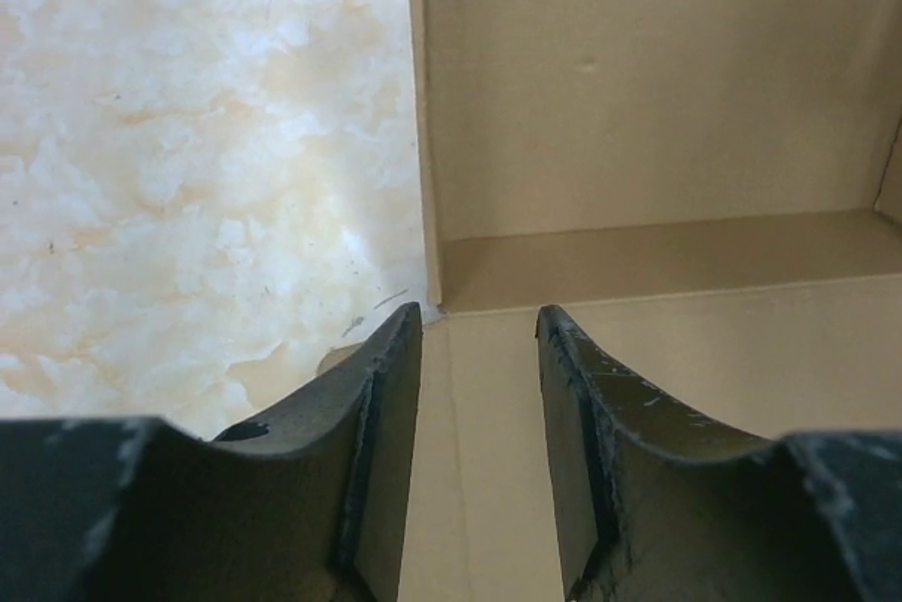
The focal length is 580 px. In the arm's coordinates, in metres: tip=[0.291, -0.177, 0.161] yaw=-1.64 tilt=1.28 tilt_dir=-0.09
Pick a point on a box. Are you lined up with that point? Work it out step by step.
Box: at (685, 89)
Going straight down, the gripper lands at: (469, 400)
Offset right in the image ≈ 0.104 m
Offset up in the image ≈ 0.145 m
Image right, in the arm's axes = (cos(yaw), sin(yaw)) = (cos(-1.64), sin(-1.64)) = (-0.069, -0.998)
Image up, in the arm's axes = (-sin(yaw), cos(yaw)) = (0.998, -0.069)
Move = offset right × image right + offset up × image up = 0.104 × (-0.069, -0.998) + 0.145 × (0.998, -0.069) = (0.138, -0.114) m
Target = tip + move = (0.291, -0.177) + (0.138, -0.114) = (0.429, -0.291) m
Length of the move = √(0.138² + (-0.114)²) = 0.179 m
Lined up (within 0.02 m)? 0.179 ≥ 0.02, so no
